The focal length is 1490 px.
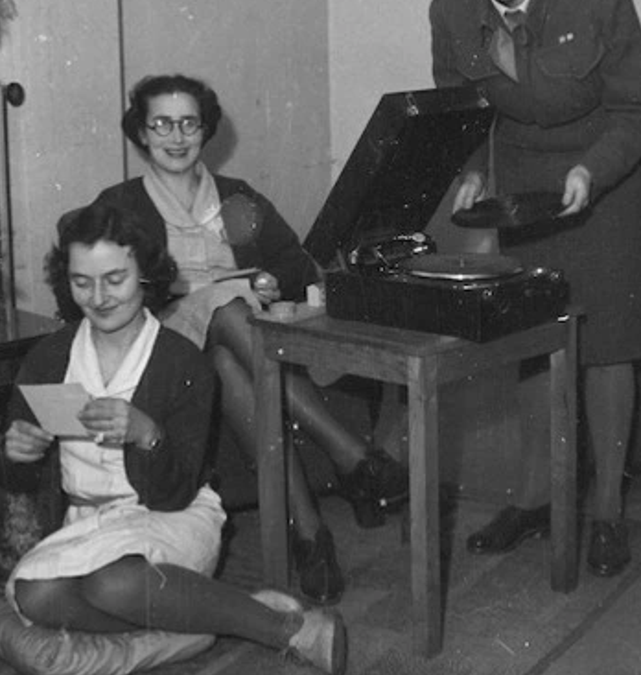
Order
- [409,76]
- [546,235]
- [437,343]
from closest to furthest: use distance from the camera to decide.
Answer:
[437,343]
[546,235]
[409,76]

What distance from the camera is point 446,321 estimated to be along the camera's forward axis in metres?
2.83

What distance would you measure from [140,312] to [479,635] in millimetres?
935

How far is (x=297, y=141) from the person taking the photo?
4.55 m

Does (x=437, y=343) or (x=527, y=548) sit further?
(x=527, y=548)

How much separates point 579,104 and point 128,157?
4.60 feet

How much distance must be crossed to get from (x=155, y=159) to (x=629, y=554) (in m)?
1.43

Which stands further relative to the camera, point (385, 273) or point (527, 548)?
point (527, 548)

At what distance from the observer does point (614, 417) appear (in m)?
3.40

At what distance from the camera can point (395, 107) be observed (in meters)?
2.74

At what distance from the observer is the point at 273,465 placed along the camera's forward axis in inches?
122

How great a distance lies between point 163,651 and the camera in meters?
2.88

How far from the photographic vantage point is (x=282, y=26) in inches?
174

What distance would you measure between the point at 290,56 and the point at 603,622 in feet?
6.94

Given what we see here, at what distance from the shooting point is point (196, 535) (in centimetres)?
295

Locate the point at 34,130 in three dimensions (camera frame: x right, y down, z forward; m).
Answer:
(-0.72, -0.52, 3.79)

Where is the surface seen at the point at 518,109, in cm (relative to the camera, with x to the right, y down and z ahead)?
(43, -50, 321)

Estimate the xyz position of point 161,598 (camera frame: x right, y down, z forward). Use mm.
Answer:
(-293, 480, 2825)

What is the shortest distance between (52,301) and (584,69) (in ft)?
5.08

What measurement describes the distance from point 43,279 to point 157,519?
111 cm

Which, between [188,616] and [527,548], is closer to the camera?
[188,616]

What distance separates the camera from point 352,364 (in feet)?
9.38

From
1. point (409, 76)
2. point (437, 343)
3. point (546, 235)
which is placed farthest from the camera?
point (409, 76)
